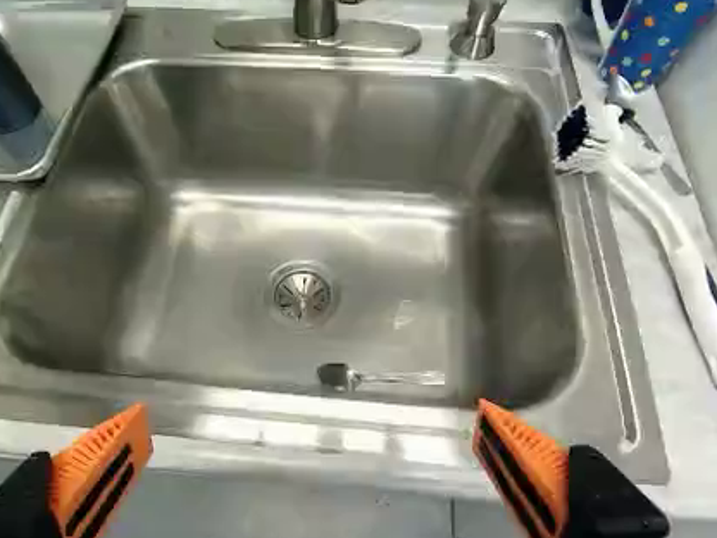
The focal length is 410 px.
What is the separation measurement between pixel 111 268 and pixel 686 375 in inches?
24.45

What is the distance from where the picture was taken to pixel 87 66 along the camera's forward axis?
0.506m

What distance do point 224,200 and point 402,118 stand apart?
29.7 cm

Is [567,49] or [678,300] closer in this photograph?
[678,300]

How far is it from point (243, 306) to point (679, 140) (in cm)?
56.0

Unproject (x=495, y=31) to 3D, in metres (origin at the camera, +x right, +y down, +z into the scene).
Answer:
(0.170, -0.297, 0.584)

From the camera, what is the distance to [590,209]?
17.56 inches

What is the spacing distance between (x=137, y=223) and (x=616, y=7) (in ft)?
2.185

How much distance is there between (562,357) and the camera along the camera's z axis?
0.383 metres

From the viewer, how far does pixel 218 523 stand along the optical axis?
98.4cm

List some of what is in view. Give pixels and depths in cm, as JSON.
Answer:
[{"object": "dotted mug", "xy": [679, 7], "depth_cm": 44.8}, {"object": "sink", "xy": [242, 240], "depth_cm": 64.5}]

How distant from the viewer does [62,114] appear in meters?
0.463

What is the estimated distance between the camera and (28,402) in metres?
0.303

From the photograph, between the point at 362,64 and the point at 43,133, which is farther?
the point at 362,64

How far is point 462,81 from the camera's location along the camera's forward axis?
0.547 m

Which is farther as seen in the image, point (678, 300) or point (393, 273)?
point (393, 273)

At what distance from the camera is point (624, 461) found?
1.060 ft

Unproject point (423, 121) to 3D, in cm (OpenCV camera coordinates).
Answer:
(8.2, -19.2, 58.7)
